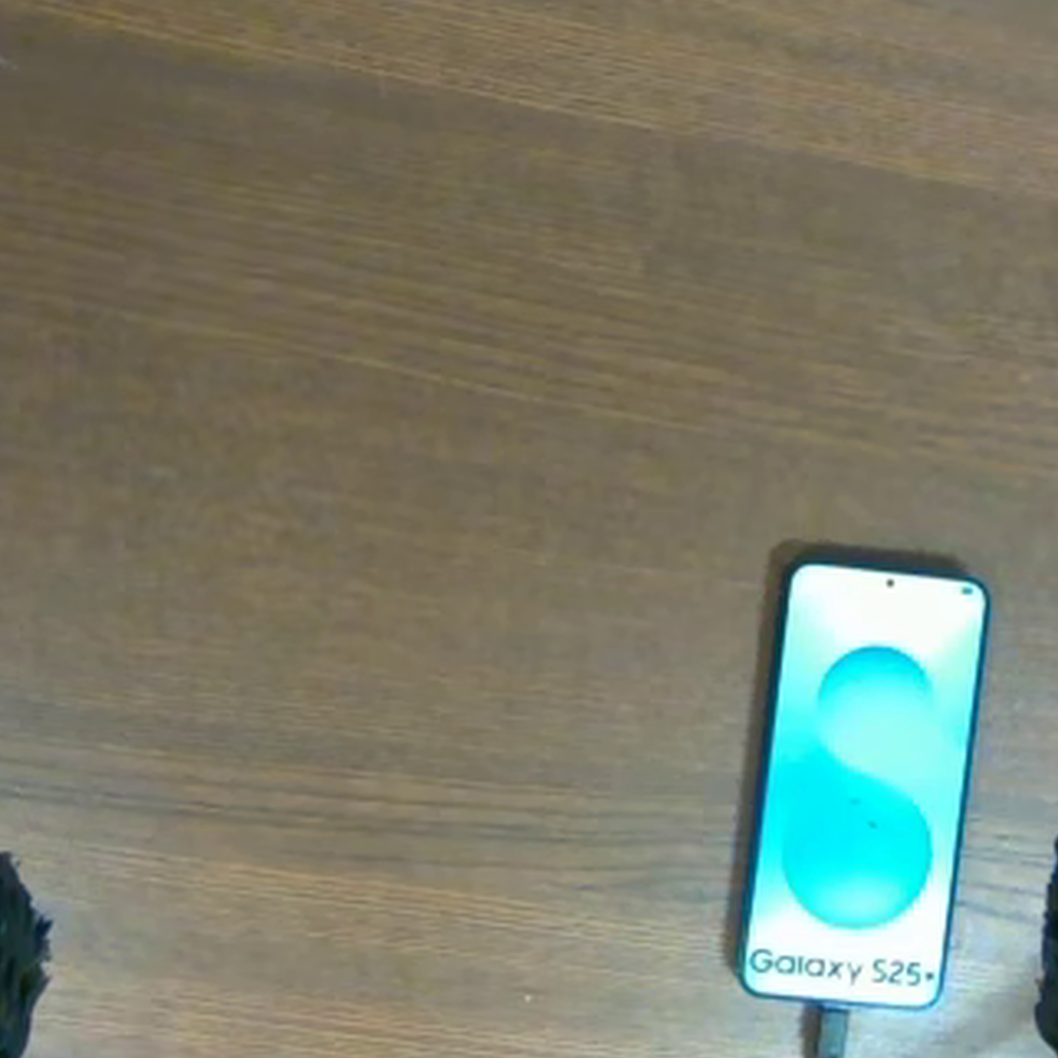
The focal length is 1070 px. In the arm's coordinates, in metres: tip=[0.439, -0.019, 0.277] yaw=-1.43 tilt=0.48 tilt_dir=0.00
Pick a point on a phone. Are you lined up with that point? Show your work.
Phone: at (885, 622)
Spot straight below the gripper: (482, 642)
Offset right in the picture ≈ 0.144 m
Offset up in the picture ≈ 0.010 m
Picture right, in the arm's axes = (cos(yaw), sin(yaw)) = (cos(-1.43), sin(-1.43)) = (0.140, -0.990)
Picture up, in the arm's axes = (-sin(yaw), cos(yaw)) = (0.990, 0.140)
Move = offset right × picture right + offset up × picture up = 0.144 × (0.140, -0.990) + 0.010 × (0.990, 0.140) = (0.030, -0.141) m
Goal = tip + move = (0.439, -0.019) + (0.030, -0.141) = (0.469, -0.160) m
Distance to move = √(0.030² + (-0.141)²) = 0.144 m
Lined up (within 0.02 m)? 0.144 ≥ 0.02, so no
